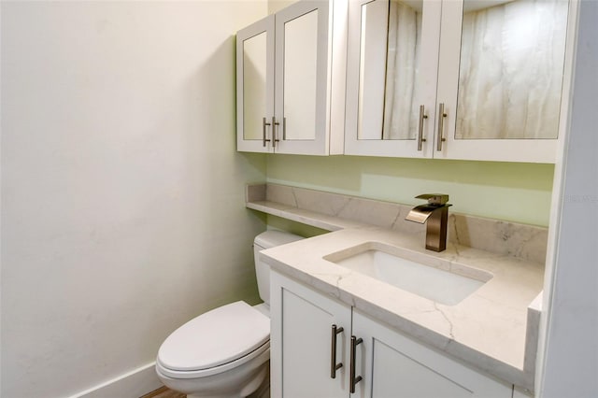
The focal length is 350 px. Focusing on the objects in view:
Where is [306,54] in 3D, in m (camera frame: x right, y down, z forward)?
(0.03, -0.59, 1.42)

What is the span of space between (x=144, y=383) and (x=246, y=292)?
2.14 feet

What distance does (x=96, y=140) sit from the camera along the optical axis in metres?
1.44

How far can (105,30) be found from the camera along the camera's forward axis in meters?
1.41

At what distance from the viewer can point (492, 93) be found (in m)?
1.01

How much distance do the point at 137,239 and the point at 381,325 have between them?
121 cm

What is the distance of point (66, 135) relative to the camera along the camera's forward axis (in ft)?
4.49

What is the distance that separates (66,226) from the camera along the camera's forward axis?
1.41 meters

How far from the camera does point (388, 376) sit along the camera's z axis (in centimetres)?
83

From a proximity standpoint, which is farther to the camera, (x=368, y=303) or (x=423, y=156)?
(x=423, y=156)

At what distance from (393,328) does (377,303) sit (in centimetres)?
7

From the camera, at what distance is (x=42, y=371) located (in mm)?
1412

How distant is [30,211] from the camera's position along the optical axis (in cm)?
132

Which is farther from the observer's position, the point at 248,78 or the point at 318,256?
the point at 248,78

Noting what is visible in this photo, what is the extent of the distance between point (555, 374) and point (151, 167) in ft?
5.18

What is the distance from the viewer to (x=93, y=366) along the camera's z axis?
154 cm

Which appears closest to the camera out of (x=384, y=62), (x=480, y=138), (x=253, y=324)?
(x=480, y=138)

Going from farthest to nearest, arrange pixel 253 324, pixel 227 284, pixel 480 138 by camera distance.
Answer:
1. pixel 227 284
2. pixel 253 324
3. pixel 480 138

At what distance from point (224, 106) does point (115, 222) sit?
2.52 feet

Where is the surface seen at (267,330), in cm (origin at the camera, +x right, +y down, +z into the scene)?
(-13, 54, 145)

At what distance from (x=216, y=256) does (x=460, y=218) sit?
1.22 metres

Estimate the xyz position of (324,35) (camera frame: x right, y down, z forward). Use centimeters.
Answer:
(10, -61, 131)

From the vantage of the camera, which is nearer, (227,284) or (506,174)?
(506,174)
